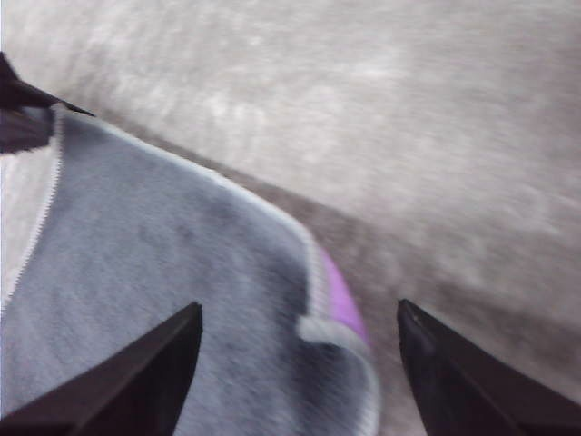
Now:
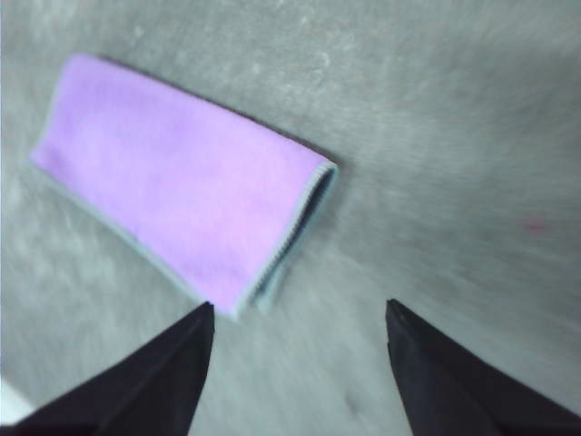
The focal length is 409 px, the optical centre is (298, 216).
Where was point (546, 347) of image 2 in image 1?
out of view
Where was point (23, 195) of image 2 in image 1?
out of view
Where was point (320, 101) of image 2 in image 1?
out of view
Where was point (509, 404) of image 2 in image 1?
on the gripper
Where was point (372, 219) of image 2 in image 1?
out of view
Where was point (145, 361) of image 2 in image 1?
on the gripper
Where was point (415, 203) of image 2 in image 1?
out of view
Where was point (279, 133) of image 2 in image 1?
out of view
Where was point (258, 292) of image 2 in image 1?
out of view
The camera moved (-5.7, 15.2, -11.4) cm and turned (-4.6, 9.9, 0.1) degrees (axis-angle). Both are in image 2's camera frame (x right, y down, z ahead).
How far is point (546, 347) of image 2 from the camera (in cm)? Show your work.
In image 1: out of view, so can't triangulate
Depth by eye ≈ 19.5 cm
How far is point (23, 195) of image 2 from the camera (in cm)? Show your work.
In image 1: out of view, so can't triangulate
Depth by eye ≈ 36.2 cm
